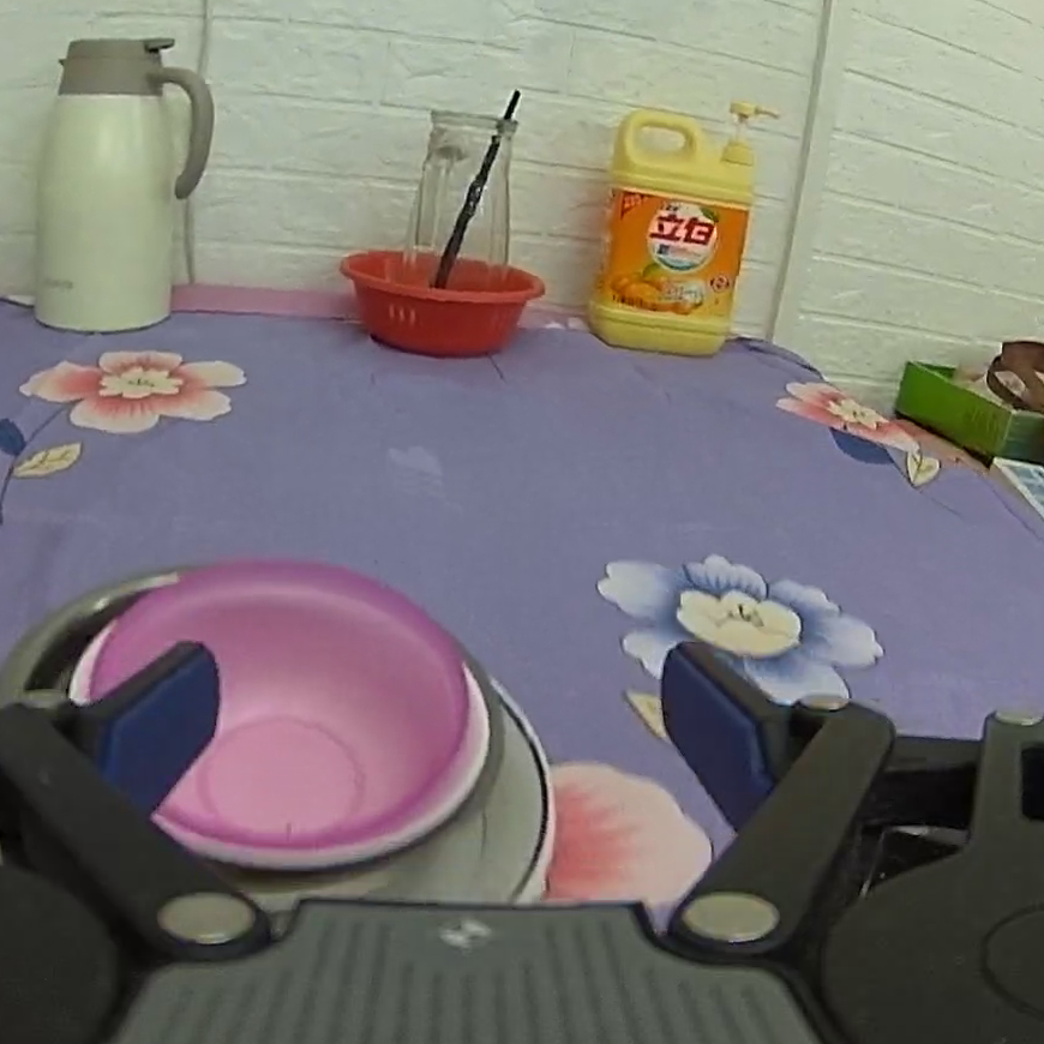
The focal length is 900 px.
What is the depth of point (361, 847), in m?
0.188
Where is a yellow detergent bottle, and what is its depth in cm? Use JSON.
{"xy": [682, 203], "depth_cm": 82.9}
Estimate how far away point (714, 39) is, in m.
0.882
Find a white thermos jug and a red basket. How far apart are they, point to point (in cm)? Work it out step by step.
White thermos jug: at (121, 165), depth ≈ 69.0 cm
Red basket: at (468, 316), depth ≈ 74.9 cm
Offset in the image plane ≈ 32.0 cm
Depth offset = 74.9 − 69.0 = 5.9 cm
Total distance = √(offset in the image plane² + depth offset²) = √(32.0² + 5.9²) = 32.5 cm
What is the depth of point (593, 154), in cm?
90.7
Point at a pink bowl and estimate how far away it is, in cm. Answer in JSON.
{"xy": [355, 733], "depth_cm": 24.4}
